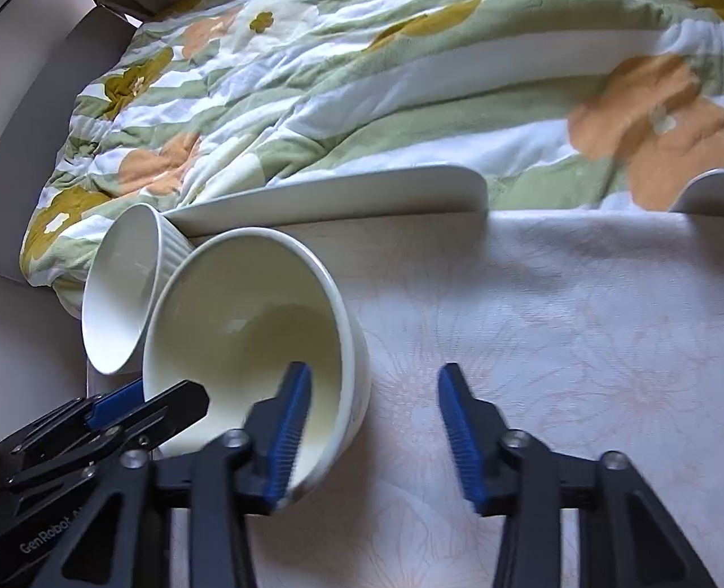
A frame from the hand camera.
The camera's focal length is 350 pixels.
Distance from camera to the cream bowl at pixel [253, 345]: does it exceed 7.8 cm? yes
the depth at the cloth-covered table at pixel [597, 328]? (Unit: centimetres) 11.3
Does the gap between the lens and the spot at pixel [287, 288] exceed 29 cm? no
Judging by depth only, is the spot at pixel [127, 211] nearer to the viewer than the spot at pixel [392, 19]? yes
